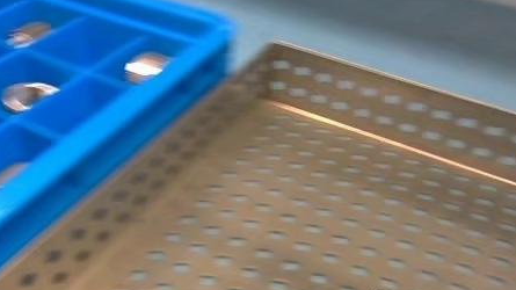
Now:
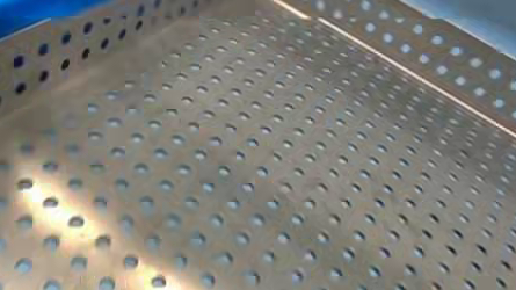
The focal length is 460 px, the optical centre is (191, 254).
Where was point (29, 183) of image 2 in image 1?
out of view
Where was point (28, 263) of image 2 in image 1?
out of view
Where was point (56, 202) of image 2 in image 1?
out of view
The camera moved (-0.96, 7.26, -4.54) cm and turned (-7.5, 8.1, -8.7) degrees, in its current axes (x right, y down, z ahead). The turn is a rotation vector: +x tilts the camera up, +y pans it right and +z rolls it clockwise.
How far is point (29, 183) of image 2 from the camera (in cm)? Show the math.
Same point in image 1: out of view, so can't triangulate
Depth ≈ 21.4 cm
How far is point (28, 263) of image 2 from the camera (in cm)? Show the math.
Same point in image 1: out of view, so can't triangulate
Depth ≈ 19.2 cm
